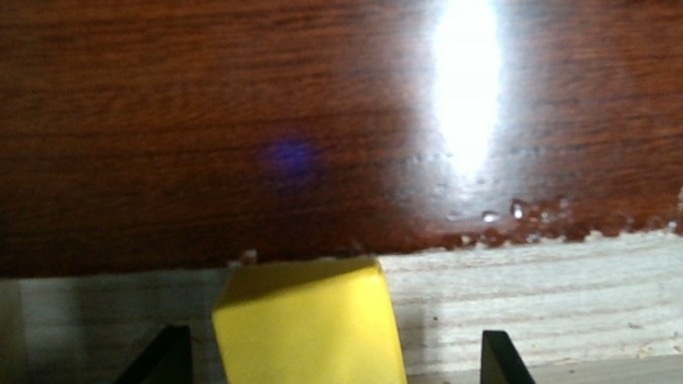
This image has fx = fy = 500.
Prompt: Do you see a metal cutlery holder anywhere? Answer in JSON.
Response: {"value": false}

